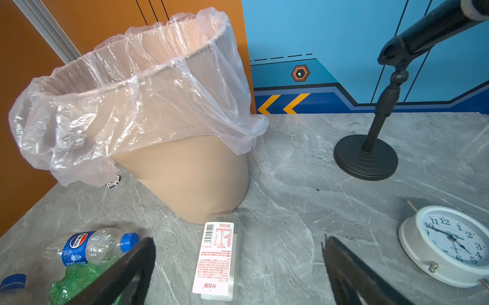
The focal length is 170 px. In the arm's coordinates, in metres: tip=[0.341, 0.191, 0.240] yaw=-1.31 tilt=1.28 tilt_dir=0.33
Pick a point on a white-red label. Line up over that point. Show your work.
White-red label: pixel (211, 281)
Going straight down, the gripper lands at: (269, 302)
Offset right in the image: about -0.077 m
Offset up in the image: about 0.019 m
Image right, in the arm's axes = (cos(yaw), sin(yaw)) = (cos(-1.31), sin(-1.31)) = (0.258, -0.966)
Image up, in the arm's axes = (-sin(yaw), cos(yaw)) = (0.966, 0.258)
Move = offset right * image right + offset up * image up = -0.077 * (0.258, -0.966) + 0.019 * (0.966, 0.258) = (-0.002, 0.079) m
Target = tip + move = (0.341, 0.191) + (-0.002, 0.079) = (0.339, 0.270) m
Distance to move = sqrt((-0.002)^2 + 0.079^2) = 0.079 m
Lined up to begin with (within 0.02 m)? 0.079 >= 0.02, so no
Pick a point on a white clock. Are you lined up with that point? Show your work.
White clock: pixel (426, 239)
Going straight down, the gripper lands at: (269, 302)
Offset right in the image: about 0.214 m
Offset up in the image: about 0.049 m
Image right, in the arm's axes = (cos(yaw), sin(yaw)) = (cos(-1.31), sin(-1.31)) = (0.258, -0.966)
Image up, in the arm's axes = (-sin(yaw), cos(yaw)) = (0.966, 0.258)
Move = offset right * image right + offset up * image up = 0.214 * (0.258, -0.966) + 0.049 * (0.966, 0.258) = (0.103, -0.194) m
Target = tip + move = (0.341, 0.191) + (0.103, -0.194) = (0.444, -0.003) m
Distance to move = sqrt(0.103^2 + (-0.194)^2) = 0.220 m
Lined up (within 0.02 m)? 0.220 >= 0.02, so no
